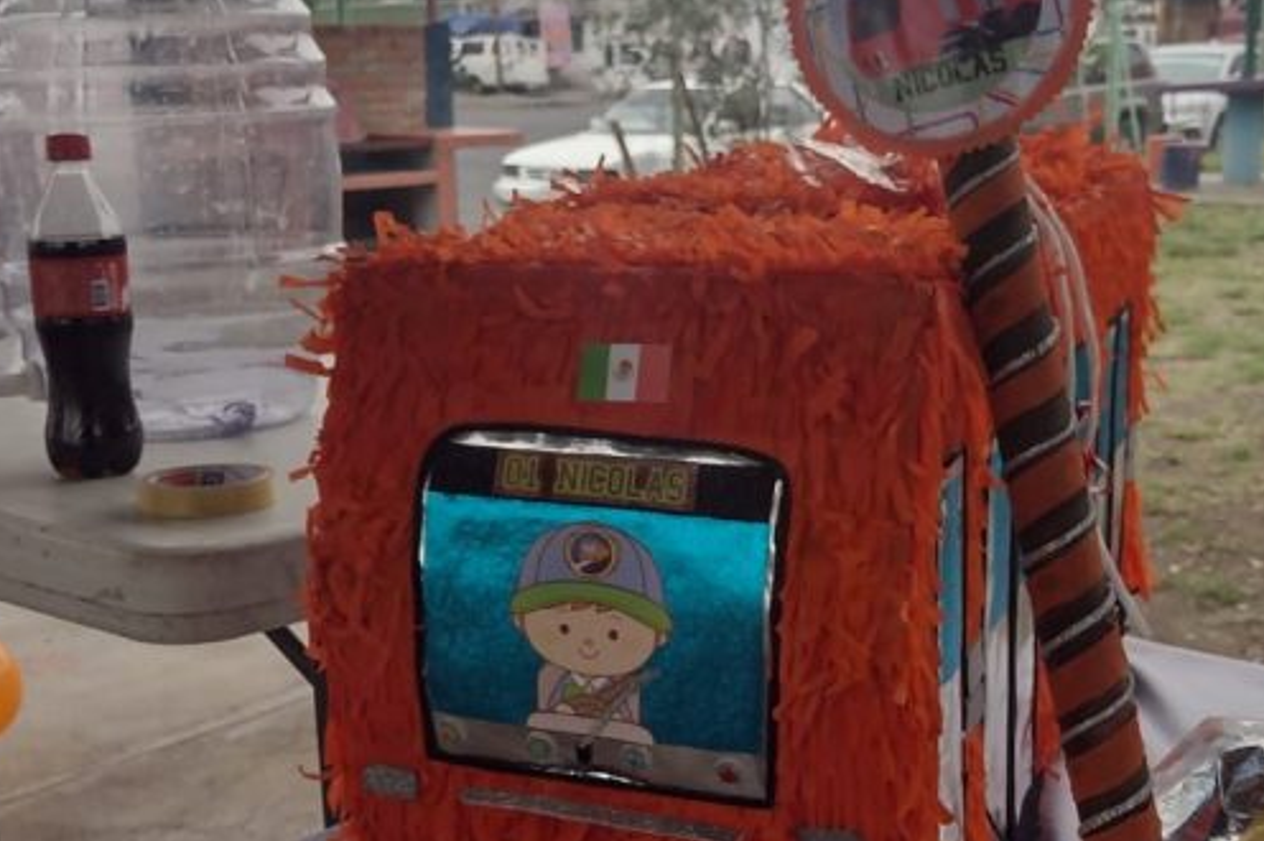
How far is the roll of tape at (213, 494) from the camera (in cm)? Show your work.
Edge pixels: (136, 494), (273, 489)
Physical size ≈ 9.0 cm
Apparent size = √((273 − 136)² + (494 − 489)²) = 137 px
Focal length ≈ 1910 px
Depth = focal length × physical size ÷ apparent size = 1910 × 9.0 ÷ 137 = 125.5 cm
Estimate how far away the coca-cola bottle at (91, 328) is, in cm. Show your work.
Edge pixels: (67, 132), (95, 480)
Physical size ≈ 25.1 cm
Apparent size = √((95 − 67)² + (480 − 132)²) = 349 px
Depth = focal length × physical size ÷ apparent size = 1910 × 25.1 ÷ 349 = 137.4 cm
